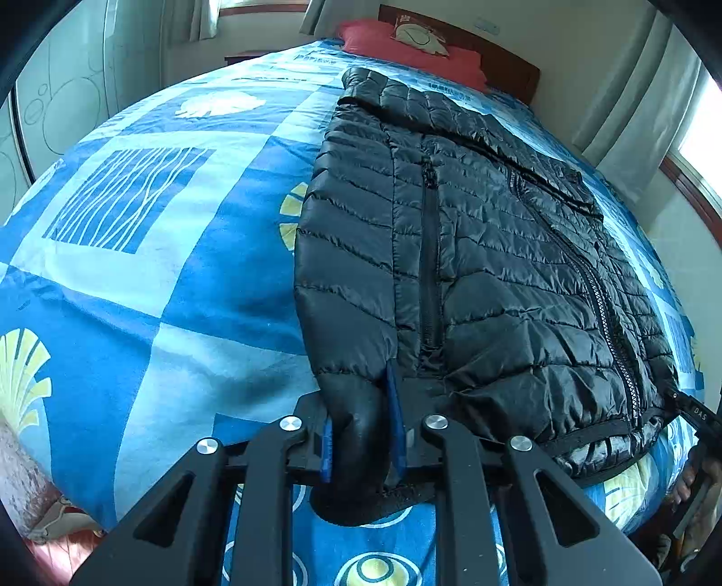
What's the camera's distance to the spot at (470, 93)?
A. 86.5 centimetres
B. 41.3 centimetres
A. 86.5 centimetres
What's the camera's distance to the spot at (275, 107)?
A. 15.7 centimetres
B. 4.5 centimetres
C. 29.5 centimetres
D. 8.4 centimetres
C. 29.5 centimetres
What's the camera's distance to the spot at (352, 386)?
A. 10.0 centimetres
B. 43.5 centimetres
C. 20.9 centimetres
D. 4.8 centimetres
A. 10.0 centimetres
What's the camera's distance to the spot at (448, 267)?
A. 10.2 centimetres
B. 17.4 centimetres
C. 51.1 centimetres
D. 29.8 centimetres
B. 17.4 centimetres
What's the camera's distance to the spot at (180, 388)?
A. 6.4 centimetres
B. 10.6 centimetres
B. 10.6 centimetres
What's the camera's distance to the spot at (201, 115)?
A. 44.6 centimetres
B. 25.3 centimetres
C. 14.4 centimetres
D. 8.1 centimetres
B. 25.3 centimetres
